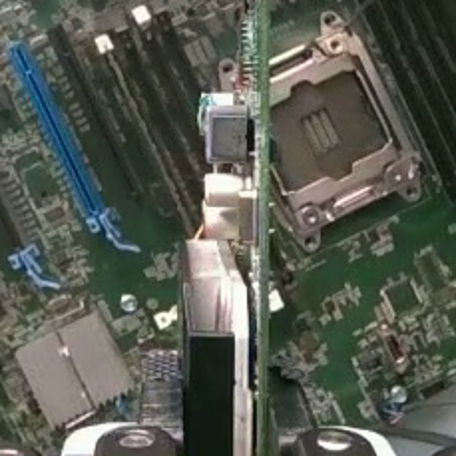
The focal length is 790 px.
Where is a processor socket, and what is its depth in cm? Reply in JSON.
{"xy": [347, 156], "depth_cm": 38.4}
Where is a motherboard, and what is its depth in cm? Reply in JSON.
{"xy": [10, 122], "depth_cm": 38.1}
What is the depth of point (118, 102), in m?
0.38
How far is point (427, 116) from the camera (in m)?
0.39
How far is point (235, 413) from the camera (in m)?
0.12
